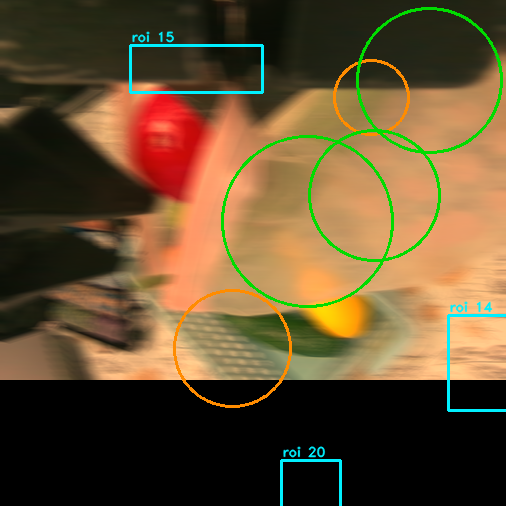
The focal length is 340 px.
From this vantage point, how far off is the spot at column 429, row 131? Roughly 315 mm from the viewpoint.
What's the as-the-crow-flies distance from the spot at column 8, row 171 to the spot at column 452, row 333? About 417 mm, straight-line.
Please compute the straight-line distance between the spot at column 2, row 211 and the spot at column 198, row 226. Approximately 86 mm.
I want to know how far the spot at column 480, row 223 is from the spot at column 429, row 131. Close to 100 mm.
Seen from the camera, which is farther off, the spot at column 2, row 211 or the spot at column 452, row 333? The spot at column 452, row 333, by depth.
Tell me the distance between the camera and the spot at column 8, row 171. Depth: 141 mm.
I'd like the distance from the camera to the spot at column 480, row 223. Maybe 330 mm.
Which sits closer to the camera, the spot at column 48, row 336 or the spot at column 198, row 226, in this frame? The spot at column 198, row 226 is closer.
